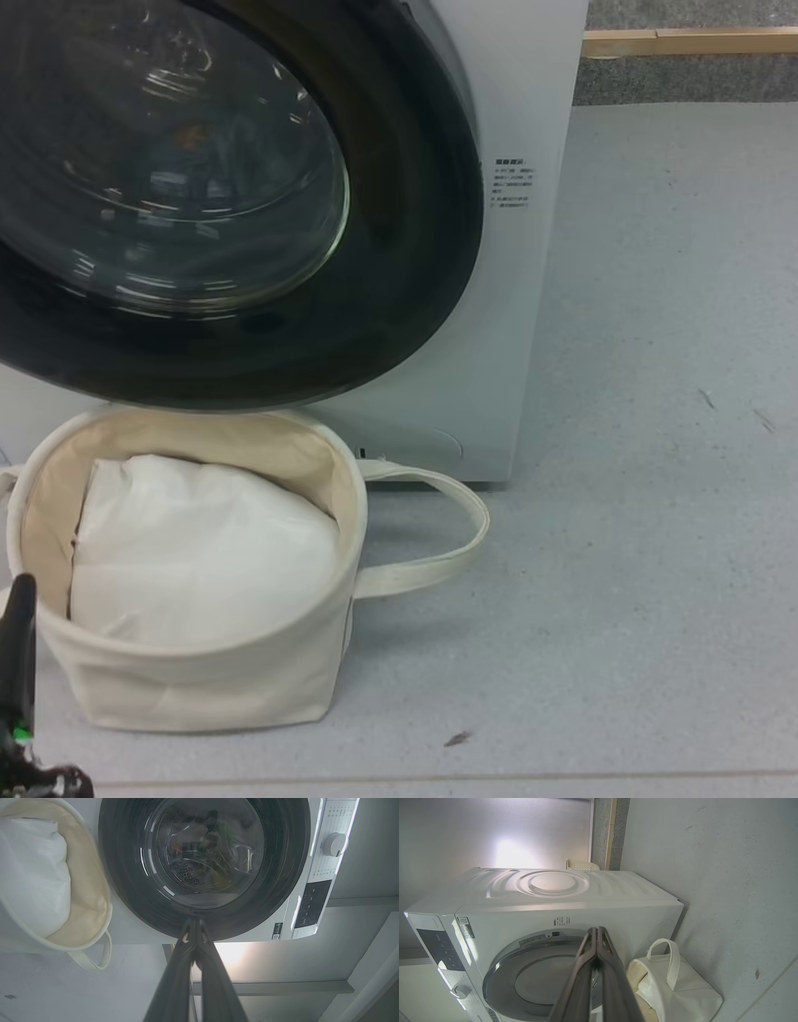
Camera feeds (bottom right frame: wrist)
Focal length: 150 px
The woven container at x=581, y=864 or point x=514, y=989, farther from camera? The woven container at x=581, y=864
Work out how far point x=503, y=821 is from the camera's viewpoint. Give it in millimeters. Around 1067 mm
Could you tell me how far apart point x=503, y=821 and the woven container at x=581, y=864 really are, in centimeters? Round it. Around 63 cm
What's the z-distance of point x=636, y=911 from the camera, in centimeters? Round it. Around 51 cm
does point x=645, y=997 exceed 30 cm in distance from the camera Yep
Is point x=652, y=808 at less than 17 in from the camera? Nope
